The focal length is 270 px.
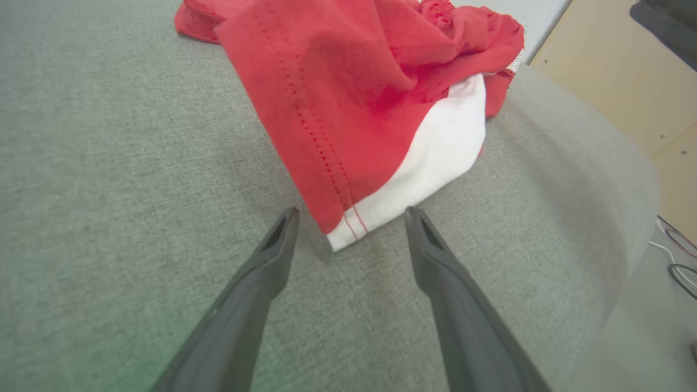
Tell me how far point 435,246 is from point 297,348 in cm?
5.9

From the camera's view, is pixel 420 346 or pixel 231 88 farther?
pixel 231 88

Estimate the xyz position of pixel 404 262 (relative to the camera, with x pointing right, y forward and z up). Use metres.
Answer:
(0.027, 0.123, -0.025)

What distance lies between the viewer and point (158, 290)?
85 millimetres

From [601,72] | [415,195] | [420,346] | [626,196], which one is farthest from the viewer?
[601,72]

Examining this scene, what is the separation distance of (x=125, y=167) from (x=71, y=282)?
4.8cm

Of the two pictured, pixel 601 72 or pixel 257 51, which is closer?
pixel 257 51

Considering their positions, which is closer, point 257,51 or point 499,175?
point 257,51

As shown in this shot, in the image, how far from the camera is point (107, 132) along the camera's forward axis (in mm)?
111

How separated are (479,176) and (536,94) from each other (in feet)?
0.81

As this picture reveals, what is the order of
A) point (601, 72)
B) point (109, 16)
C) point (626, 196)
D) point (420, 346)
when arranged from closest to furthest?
1. point (420, 346)
2. point (109, 16)
3. point (626, 196)
4. point (601, 72)

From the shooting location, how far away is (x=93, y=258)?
84 millimetres

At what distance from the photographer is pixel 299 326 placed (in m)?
0.09

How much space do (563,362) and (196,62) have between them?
25.9 cm

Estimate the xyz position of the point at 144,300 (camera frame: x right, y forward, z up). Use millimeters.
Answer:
(-66, 82, -30)

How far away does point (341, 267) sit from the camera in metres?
0.11

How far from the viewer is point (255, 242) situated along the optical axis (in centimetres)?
10.5

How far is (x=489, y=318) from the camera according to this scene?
0.06 m

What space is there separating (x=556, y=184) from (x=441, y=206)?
13.2 centimetres

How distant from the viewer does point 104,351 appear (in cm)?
7.2

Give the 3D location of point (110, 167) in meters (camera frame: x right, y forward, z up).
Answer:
(-0.096, 0.102, 0.017)

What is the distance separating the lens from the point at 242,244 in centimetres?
10.3
